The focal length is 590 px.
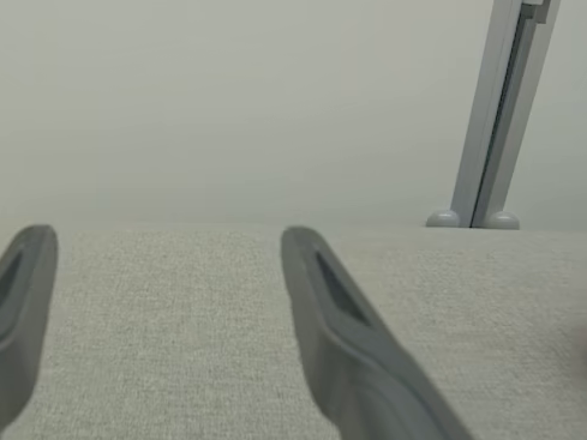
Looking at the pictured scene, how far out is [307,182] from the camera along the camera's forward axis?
2.379 feet

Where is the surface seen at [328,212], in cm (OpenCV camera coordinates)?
(4.2, -0.9, 74.2)

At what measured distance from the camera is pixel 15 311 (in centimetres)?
7.8

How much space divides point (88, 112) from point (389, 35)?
1.149 feet

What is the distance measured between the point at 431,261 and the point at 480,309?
6.2 cm

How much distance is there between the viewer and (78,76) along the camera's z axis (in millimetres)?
641

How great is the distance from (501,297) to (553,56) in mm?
421

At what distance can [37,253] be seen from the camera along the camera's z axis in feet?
0.294

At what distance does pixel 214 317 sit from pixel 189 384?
55mm

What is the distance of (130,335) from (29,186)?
1.572ft

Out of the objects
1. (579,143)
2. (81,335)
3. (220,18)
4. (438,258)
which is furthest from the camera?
(579,143)

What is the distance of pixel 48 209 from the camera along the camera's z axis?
27.97 inches

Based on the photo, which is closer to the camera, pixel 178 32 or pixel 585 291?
pixel 585 291

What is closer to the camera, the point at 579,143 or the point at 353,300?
the point at 353,300

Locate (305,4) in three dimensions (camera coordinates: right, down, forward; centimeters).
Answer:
(1.3, -23.0, 63.0)

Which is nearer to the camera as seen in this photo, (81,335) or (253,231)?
(81,335)

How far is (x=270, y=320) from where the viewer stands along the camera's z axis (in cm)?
32.3

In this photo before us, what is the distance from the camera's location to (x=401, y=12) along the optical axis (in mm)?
645

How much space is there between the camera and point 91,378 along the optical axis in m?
0.271

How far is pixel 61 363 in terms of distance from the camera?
278 millimetres

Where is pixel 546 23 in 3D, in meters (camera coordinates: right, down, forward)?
(0.265, -0.209, 0.665)

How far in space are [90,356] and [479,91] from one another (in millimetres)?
556

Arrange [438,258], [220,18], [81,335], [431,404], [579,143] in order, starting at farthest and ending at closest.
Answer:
[579,143] > [220,18] > [438,258] > [81,335] > [431,404]
